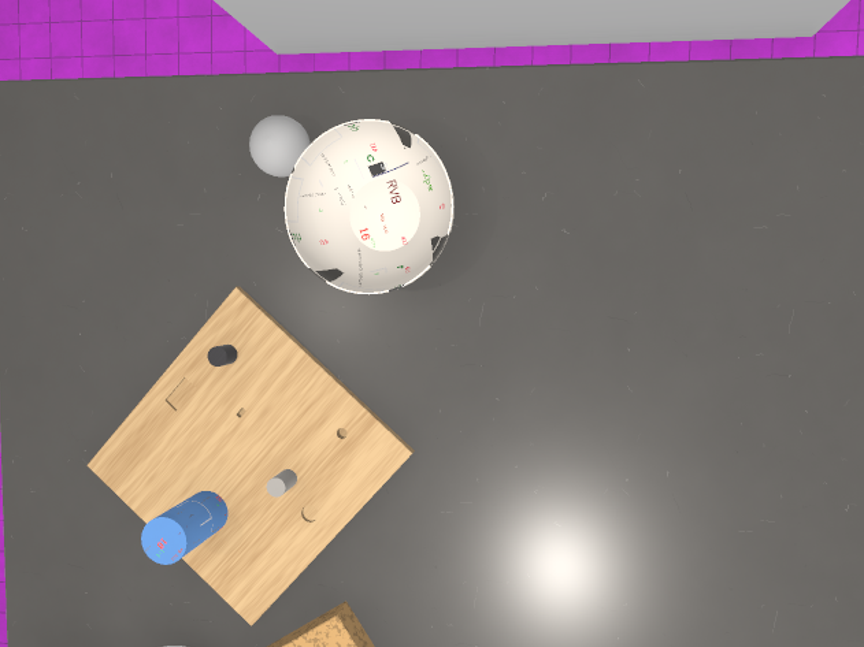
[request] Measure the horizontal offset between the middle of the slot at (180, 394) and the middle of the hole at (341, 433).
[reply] 0.131 m.
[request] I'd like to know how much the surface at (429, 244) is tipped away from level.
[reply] 50°.
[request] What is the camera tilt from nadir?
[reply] 10°.
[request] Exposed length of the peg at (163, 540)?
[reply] 0.064 m.
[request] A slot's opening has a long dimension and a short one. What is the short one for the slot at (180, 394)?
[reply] 0.012 m.
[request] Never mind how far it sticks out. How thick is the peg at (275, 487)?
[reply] 0.014 m.
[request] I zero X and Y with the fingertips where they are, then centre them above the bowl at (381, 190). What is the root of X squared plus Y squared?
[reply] 0.158 m.
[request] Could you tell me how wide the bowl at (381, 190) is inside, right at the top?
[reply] 0.113 m.
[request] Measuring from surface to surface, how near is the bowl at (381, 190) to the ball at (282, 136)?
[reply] 0.014 m.
